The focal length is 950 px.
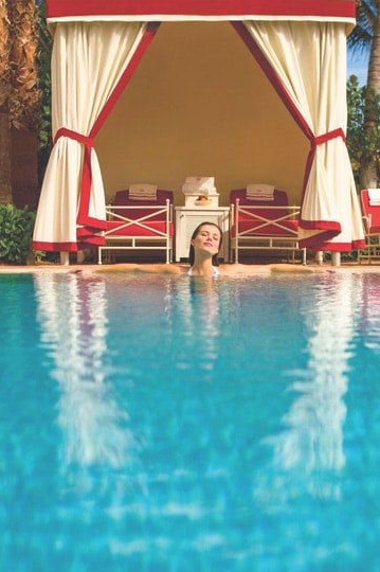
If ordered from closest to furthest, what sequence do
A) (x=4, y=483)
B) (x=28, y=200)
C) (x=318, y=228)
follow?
(x=4, y=483) < (x=318, y=228) < (x=28, y=200)

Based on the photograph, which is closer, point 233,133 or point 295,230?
point 295,230

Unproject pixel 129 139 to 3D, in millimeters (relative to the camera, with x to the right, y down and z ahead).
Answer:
(-906, -2202, 14391)

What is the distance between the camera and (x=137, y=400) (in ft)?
9.73

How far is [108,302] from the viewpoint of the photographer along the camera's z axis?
6.46m

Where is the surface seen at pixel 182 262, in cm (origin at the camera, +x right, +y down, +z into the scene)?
(-10, -31, 1230)

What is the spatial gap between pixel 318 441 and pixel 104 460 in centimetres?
58

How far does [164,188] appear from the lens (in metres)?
14.5

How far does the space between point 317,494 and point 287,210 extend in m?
10.6

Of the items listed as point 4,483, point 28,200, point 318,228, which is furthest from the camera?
point 28,200

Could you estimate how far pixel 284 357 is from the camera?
3.91 metres

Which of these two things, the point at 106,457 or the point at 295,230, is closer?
the point at 106,457

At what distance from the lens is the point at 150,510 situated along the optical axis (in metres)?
1.96

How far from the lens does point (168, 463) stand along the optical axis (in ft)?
7.45

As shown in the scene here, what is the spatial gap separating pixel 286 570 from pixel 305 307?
4.43m

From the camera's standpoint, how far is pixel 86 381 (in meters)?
3.32

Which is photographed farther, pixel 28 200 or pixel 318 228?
pixel 28 200

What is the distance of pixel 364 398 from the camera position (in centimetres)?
304

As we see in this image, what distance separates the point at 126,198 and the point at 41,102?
13.7 feet

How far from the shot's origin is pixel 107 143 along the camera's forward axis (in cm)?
1442

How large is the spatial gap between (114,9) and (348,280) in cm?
416

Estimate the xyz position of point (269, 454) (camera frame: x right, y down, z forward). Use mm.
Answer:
(197, 418, 2340)

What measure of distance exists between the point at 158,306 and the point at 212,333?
147cm
